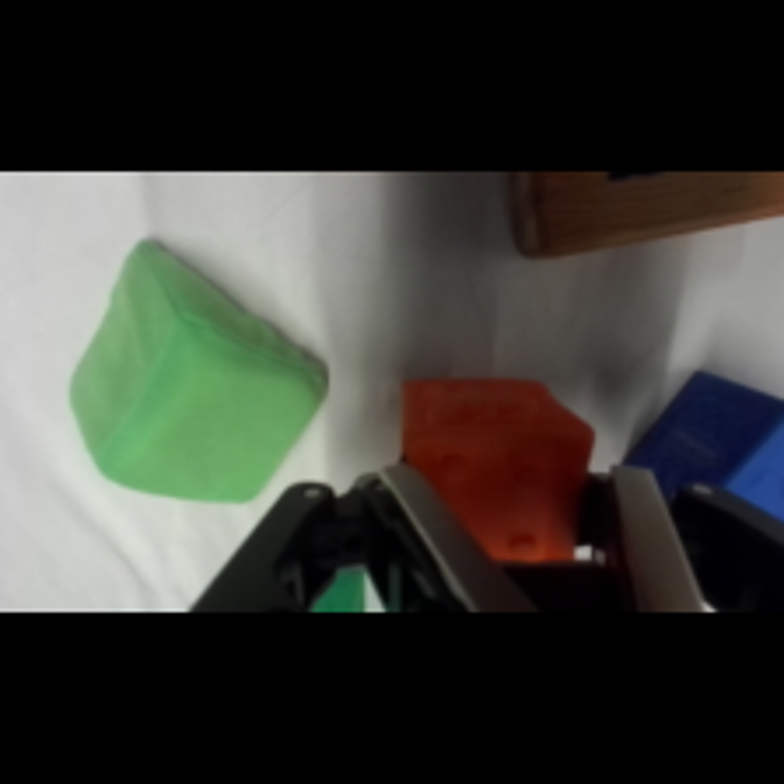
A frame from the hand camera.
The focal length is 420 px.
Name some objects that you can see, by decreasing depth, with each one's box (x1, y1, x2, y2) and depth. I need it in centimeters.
blue block: [626, 374, 784, 522]; 15.9 cm
light green block: [70, 242, 326, 504]; 15.2 cm
wooden box: [511, 172, 784, 259]; 13.8 cm

